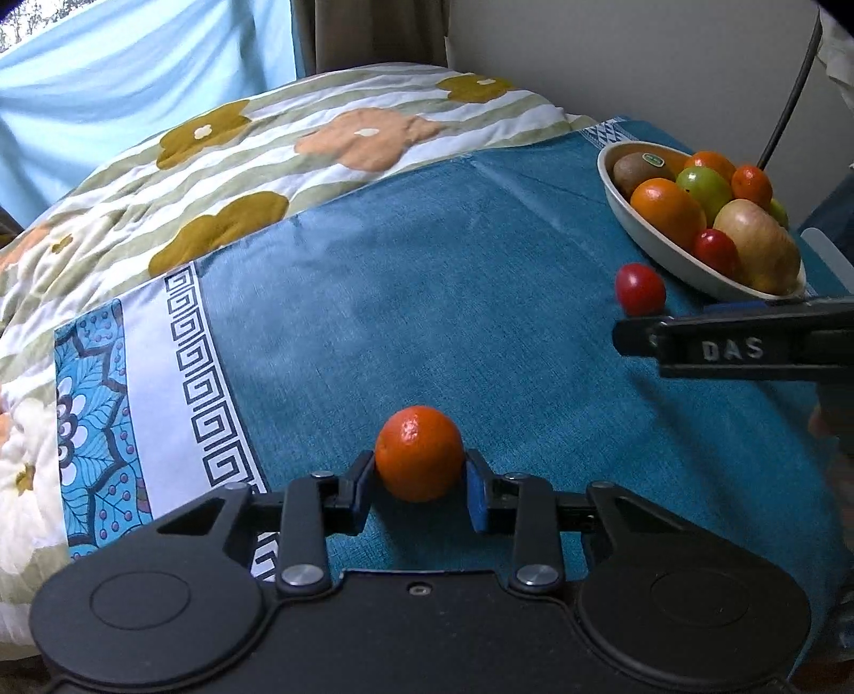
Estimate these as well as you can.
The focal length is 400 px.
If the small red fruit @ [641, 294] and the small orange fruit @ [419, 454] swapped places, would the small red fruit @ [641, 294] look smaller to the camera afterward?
no

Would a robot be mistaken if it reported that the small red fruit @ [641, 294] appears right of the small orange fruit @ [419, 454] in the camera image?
no

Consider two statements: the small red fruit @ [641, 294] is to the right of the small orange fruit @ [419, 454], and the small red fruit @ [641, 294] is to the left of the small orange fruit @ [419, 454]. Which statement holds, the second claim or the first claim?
the first claim

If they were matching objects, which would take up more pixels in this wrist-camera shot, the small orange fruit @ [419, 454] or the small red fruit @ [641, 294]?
the small orange fruit

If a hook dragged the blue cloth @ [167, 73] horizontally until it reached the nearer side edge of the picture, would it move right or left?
left

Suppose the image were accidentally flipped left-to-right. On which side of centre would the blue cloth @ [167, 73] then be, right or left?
right

